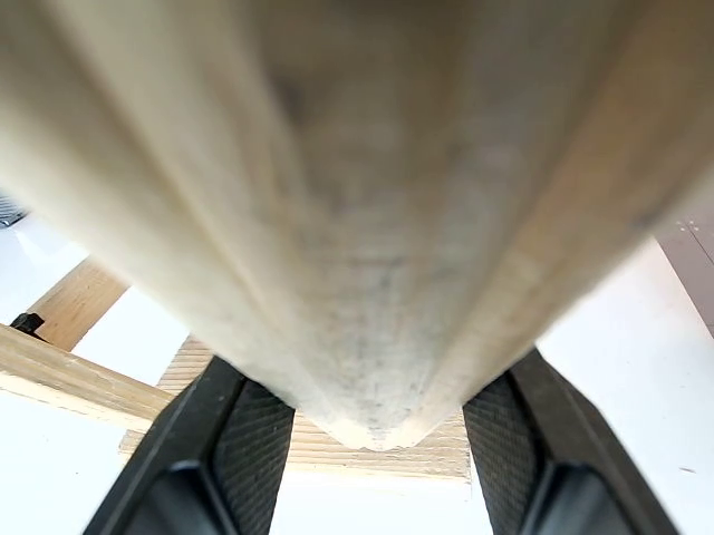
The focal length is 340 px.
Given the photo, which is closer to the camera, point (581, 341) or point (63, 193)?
point (63, 193)

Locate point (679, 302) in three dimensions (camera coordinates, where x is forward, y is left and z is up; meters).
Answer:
(0.260, -0.242, -0.011)

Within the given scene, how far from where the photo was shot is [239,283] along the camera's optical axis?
0.159 ft

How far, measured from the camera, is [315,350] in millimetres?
58

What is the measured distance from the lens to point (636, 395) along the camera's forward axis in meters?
0.219

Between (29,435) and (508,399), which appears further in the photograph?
(29,435)

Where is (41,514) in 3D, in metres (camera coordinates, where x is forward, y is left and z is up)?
(0.242, 0.239, -0.166)

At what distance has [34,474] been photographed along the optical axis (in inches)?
10.52

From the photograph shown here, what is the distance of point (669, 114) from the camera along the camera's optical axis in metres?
0.034

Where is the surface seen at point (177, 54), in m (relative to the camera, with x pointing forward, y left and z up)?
(0.030, 0.017, 0.021)

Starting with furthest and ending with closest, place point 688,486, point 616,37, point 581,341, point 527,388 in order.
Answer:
point 581,341, point 688,486, point 527,388, point 616,37

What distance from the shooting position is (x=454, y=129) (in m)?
0.033

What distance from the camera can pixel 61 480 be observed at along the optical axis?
10.19 inches

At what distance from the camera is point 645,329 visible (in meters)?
0.251

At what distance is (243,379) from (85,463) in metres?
0.308

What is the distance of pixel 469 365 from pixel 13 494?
38.4 centimetres

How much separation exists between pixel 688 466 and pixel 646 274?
0.159 metres

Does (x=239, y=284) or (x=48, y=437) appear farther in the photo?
(x=48, y=437)

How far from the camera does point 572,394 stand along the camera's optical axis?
61 millimetres

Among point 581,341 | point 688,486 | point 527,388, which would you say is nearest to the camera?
point 527,388

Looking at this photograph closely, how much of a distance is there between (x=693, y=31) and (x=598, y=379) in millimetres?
255

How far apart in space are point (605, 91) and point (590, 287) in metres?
0.029
